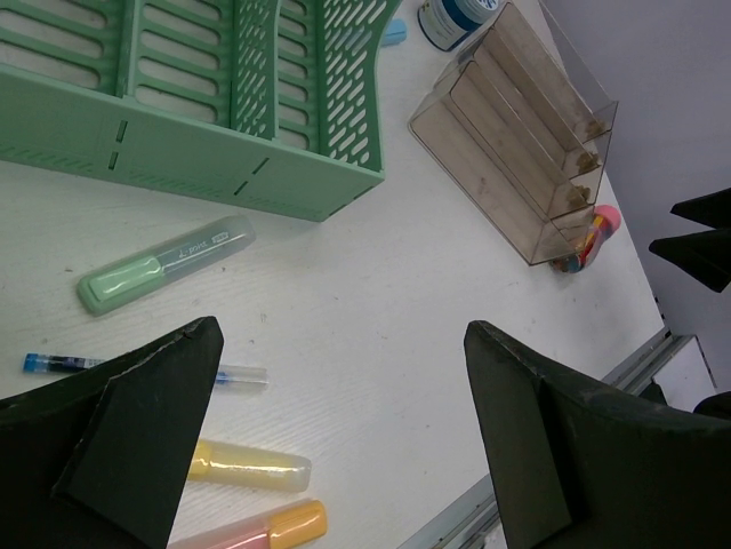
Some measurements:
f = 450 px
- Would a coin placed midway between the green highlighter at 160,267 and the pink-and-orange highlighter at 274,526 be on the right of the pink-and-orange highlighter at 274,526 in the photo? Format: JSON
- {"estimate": "no"}
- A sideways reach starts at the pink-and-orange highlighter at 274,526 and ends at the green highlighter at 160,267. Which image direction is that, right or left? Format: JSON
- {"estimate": "left"}
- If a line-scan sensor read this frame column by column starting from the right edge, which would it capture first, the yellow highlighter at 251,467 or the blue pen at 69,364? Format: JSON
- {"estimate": "the yellow highlighter"}
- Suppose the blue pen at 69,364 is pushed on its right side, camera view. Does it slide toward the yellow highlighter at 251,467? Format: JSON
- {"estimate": "no"}
